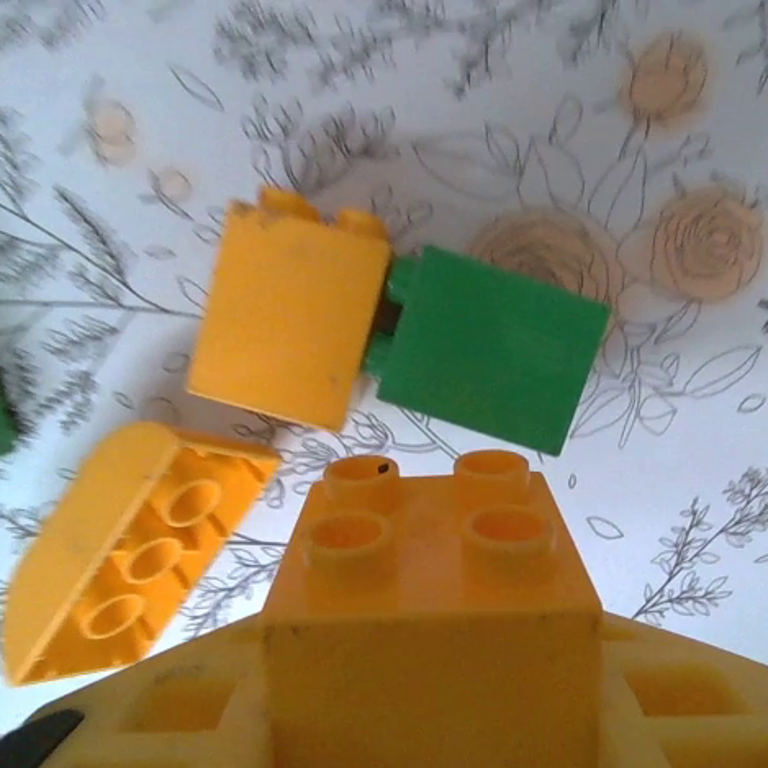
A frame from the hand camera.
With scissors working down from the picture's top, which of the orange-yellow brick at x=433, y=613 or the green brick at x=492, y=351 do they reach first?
The green brick.
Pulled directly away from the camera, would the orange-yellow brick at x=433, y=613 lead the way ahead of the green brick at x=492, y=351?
No.
